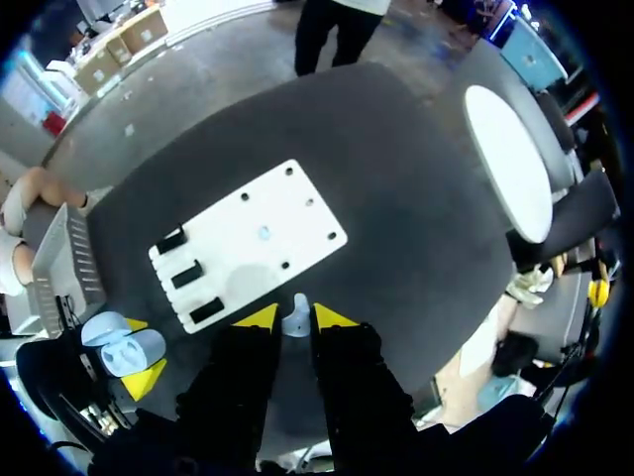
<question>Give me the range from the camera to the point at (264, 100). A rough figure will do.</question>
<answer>~36 centimetres.</answer>
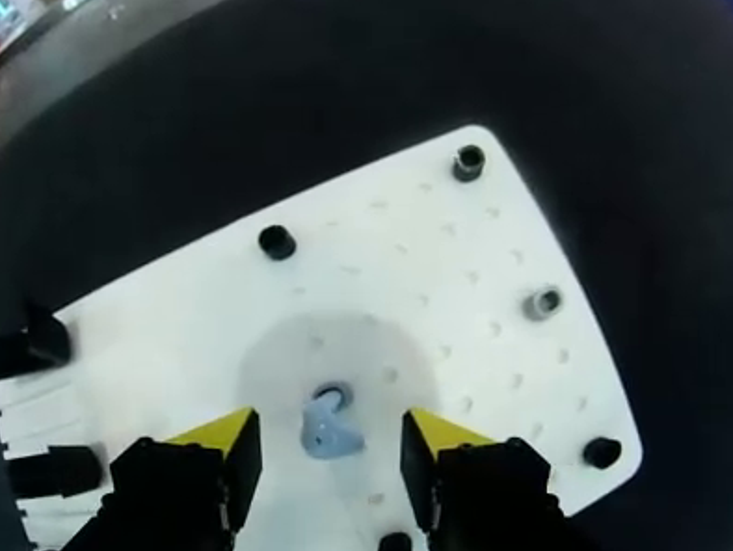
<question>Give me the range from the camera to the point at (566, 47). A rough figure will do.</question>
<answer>~17 centimetres.</answer>
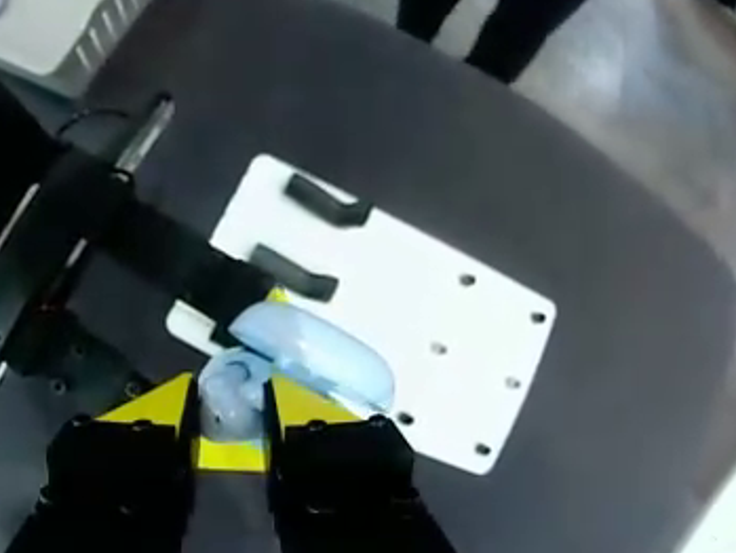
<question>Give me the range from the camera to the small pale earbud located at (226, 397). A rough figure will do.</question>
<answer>~10 centimetres.</answer>
